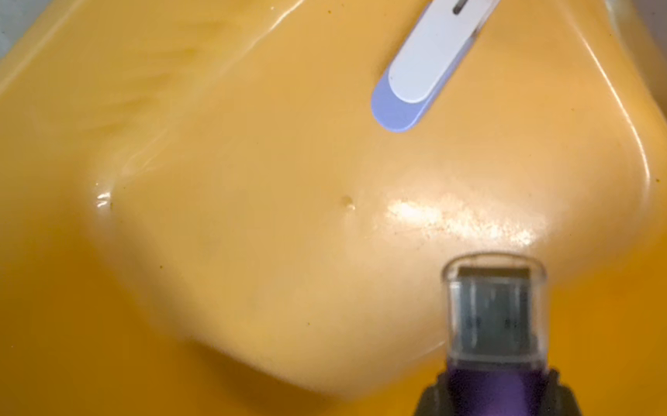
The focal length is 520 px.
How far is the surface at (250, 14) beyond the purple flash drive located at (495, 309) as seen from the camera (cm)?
10.4
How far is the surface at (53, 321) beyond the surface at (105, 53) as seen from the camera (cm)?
5.3
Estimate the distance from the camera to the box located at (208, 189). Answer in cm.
22.7
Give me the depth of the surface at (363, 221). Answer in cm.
20.2
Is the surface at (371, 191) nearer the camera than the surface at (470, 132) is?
No.
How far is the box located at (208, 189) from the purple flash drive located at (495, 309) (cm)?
16.6
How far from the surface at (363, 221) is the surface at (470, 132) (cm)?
5.4
